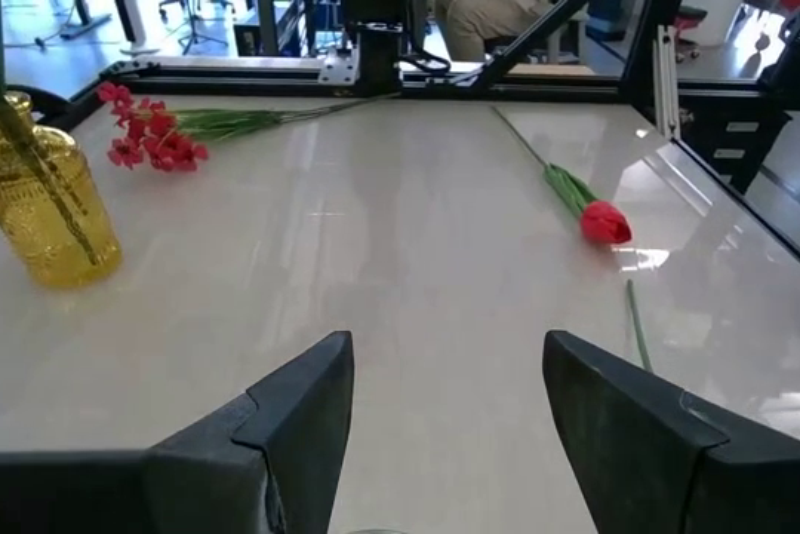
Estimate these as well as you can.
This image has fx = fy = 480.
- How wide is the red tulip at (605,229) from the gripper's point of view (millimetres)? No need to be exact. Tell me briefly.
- Edge to edge, the red tulip at (605,229) spans 36 millimetres.
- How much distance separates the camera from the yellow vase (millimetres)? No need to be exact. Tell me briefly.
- From where the picture was taken, the yellow vase is about 298 millimetres away.
